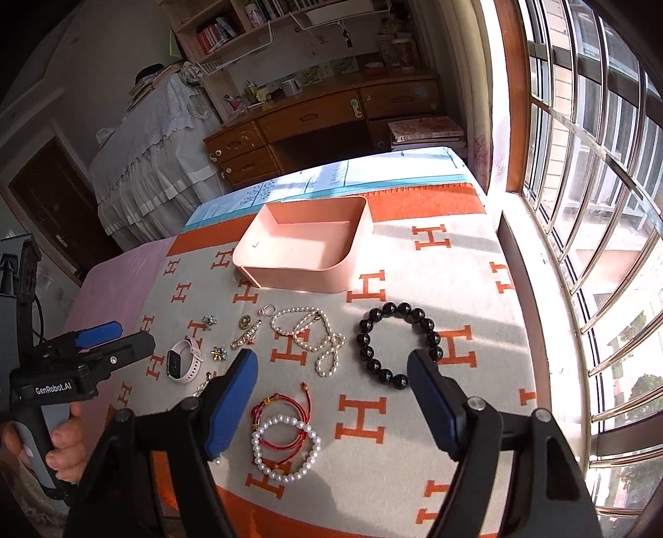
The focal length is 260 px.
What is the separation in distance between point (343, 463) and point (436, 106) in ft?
3.80

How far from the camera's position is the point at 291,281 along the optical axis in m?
0.31

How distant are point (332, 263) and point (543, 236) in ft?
2.49

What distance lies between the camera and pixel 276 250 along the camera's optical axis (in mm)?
382

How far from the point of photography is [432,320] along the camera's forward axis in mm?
243

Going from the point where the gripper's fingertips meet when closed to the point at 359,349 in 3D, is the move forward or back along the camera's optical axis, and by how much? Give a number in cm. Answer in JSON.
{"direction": "forward", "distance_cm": 12.2}

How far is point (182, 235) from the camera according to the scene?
556 millimetres

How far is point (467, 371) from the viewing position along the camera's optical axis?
0.662 ft

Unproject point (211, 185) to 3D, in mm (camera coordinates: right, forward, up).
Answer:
(-711, 1287, 585)

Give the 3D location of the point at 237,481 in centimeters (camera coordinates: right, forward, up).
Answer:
(-10.2, 19.7, -21.2)

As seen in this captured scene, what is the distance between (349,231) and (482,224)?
7.42 inches

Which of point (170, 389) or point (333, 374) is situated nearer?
point (333, 374)

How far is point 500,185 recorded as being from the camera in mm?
602

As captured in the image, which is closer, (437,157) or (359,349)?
(359,349)

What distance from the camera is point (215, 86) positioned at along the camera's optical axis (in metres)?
1.04

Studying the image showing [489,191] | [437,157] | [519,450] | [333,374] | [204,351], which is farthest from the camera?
[489,191]

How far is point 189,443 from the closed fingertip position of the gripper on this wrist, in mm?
87

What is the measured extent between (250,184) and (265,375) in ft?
4.23

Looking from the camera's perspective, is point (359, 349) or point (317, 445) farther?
point (359, 349)

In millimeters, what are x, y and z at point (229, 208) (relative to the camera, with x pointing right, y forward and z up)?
(-241, 539, 178)

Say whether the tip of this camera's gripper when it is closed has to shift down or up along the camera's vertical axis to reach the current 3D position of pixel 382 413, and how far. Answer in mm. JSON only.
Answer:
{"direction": "down", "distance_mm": 80}

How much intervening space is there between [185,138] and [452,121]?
1.32 m

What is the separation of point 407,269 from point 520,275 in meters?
0.58

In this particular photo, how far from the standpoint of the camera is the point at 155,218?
4.581 feet

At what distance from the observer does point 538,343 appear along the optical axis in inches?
19.16

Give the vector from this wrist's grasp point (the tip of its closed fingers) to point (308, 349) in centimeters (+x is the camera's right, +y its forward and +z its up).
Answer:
(-2.7, 13.8, -3.4)

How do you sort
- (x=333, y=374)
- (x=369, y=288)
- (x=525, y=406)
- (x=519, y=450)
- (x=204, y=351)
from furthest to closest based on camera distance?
(x=204, y=351) > (x=369, y=288) > (x=333, y=374) > (x=525, y=406) > (x=519, y=450)
